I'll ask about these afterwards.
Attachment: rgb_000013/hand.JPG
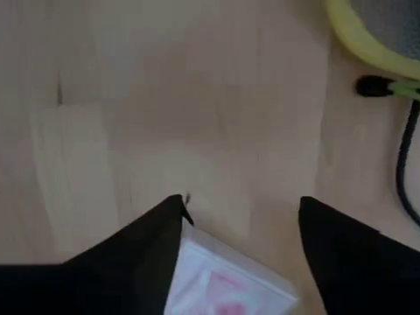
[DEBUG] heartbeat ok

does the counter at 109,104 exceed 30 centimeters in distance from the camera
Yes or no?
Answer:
no
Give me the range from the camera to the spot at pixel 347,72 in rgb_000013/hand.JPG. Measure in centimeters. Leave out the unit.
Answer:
15.4
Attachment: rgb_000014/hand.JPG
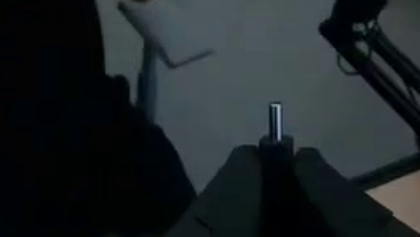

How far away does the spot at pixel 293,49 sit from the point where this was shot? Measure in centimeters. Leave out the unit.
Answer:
205.1
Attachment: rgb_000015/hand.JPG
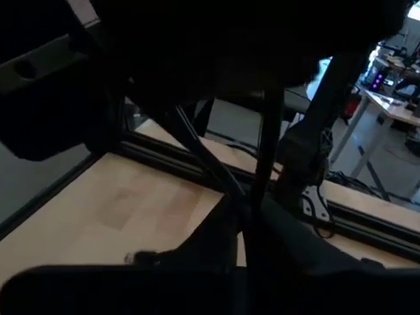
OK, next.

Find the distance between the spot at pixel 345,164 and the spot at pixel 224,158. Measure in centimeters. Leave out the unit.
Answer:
257.5
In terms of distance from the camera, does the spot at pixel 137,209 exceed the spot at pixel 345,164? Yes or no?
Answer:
no
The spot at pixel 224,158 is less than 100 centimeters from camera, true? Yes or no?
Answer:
yes
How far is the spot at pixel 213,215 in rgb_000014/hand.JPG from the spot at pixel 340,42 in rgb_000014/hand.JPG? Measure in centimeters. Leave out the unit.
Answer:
73.4
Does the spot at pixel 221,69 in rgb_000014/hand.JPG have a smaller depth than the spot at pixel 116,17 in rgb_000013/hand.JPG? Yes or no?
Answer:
no
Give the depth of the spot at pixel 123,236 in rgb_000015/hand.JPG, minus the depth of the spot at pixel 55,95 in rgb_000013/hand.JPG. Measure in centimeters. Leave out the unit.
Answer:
25.6
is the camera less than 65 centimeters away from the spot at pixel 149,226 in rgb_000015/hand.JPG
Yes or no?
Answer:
yes
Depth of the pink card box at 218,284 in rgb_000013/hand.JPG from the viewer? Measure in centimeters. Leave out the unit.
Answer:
16.5
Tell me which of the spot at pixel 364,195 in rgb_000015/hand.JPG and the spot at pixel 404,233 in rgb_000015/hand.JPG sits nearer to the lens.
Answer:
spot at pixel 404,233 in rgb_000015/hand.JPG
